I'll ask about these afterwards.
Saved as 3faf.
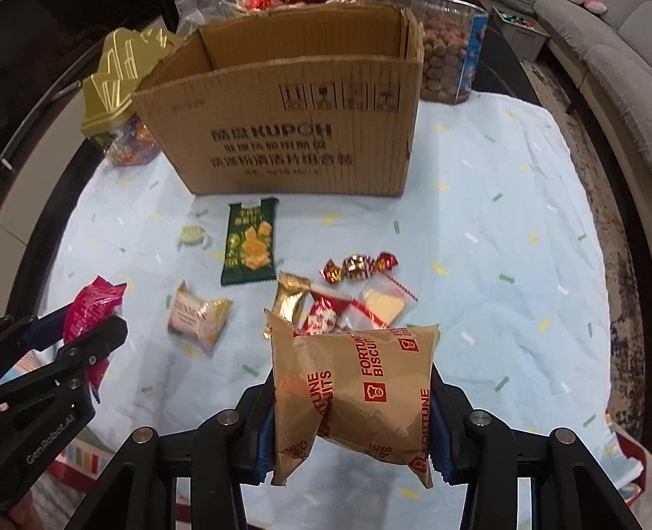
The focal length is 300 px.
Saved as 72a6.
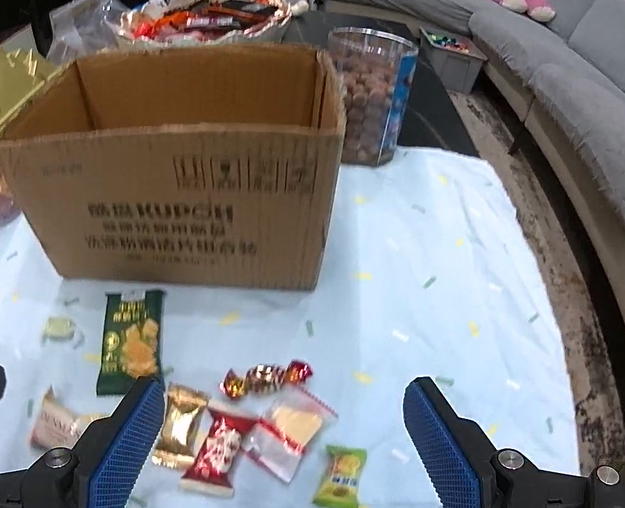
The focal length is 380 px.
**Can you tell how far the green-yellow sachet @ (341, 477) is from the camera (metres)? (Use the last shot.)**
The camera's distance to the green-yellow sachet @ (341, 477) comes out to 0.204 m.

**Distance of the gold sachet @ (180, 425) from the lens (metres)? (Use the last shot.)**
Measured from the camera, the gold sachet @ (180, 425) is 0.223 m away.

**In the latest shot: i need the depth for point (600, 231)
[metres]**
The estimated depth of point (600, 231) from the camera is 0.767 m.

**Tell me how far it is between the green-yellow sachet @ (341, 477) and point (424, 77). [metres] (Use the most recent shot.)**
The direct distance between the green-yellow sachet @ (341, 477) and point (424, 77) works out to 0.684 m.

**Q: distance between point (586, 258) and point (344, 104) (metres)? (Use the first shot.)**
In the real scene, point (586, 258) and point (344, 104) are separated by 0.283 m, point to point.

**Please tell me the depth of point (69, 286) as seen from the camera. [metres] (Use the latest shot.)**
The distance from the camera to point (69, 286) is 0.287 m.

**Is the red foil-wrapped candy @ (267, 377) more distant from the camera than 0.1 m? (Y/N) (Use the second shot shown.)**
Y

